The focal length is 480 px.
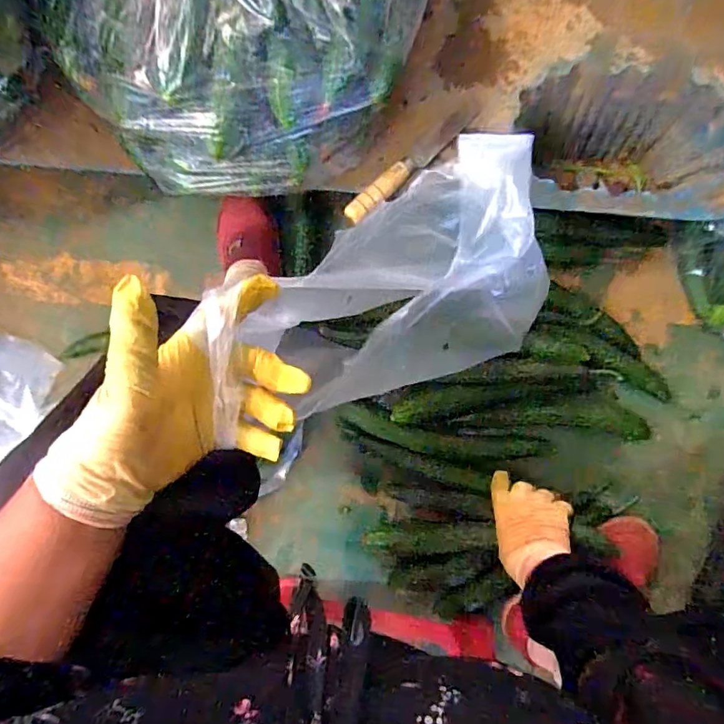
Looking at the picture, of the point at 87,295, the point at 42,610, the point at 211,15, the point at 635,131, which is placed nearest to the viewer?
the point at 42,610

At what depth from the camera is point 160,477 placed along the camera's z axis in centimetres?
30.2

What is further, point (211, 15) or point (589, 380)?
point (589, 380)

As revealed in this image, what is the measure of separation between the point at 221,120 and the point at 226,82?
0.101ft

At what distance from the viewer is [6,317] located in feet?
2.66

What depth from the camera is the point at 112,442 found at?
26.6cm

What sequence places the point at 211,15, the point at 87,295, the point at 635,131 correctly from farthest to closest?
1. the point at 87,295
2. the point at 635,131
3. the point at 211,15

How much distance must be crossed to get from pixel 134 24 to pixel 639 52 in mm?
509

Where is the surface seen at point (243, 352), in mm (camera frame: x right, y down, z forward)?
(-79, -6, 326)

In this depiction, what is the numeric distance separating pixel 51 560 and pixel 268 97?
389 mm

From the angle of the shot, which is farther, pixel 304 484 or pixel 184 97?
pixel 304 484

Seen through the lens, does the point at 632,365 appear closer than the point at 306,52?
No

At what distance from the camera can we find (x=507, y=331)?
57.3cm

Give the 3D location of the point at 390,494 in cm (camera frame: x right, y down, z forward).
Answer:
(4.1, 19.1, 68.6)

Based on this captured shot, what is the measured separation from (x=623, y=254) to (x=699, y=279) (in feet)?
0.31

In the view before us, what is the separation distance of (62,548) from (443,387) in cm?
46.9

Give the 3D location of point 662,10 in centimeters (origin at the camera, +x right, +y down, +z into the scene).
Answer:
(32.7, -38.1, 52.7)

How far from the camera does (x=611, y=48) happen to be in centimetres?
53.1

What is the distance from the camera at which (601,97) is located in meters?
0.57

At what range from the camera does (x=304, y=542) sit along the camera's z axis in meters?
0.71

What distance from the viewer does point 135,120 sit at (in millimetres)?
442

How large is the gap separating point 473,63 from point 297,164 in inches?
9.80

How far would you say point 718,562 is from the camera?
1.922ft
